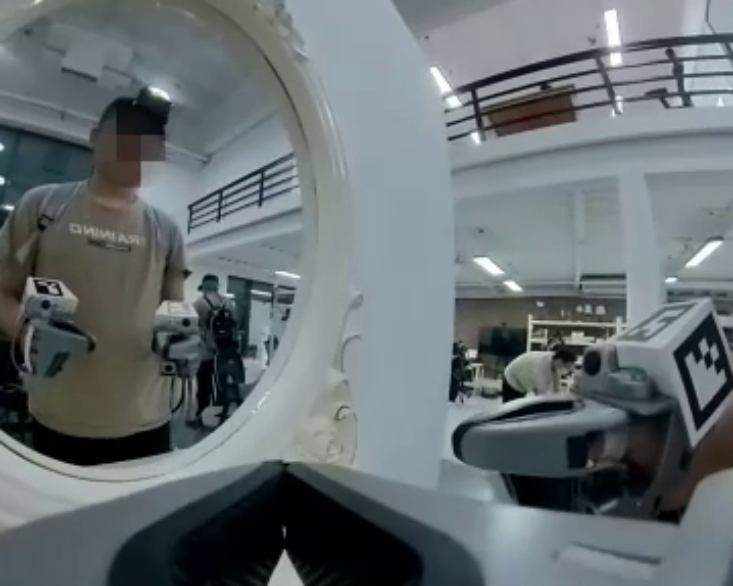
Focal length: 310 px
From where the camera sits, does the spot at (407, 415) lie nearer than the spot at (88, 484)?
No
What's the camera's distance to the spot at (348, 435) (mm)?
485
From this vantage point, how far off is the spot at (362, 31) (mm)?
615
distance from camera to the spot at (480, 103) (mm)?
3190
Guess how far the spot at (433, 221) is from the lens. [mm]
888
